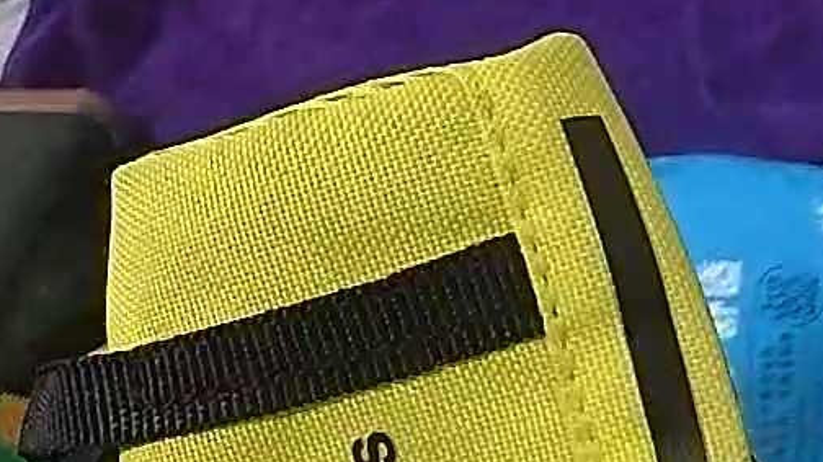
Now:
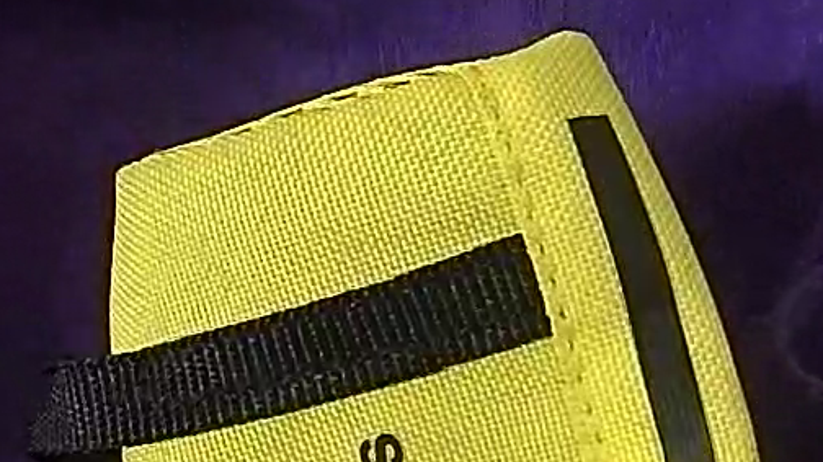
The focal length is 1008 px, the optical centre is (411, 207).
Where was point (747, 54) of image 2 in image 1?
out of view
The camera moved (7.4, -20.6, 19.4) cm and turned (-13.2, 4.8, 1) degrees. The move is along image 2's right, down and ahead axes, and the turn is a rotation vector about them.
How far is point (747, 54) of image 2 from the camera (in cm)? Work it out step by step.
Same point in image 1: out of view, so can't triangulate
Depth ~ 15.2 cm
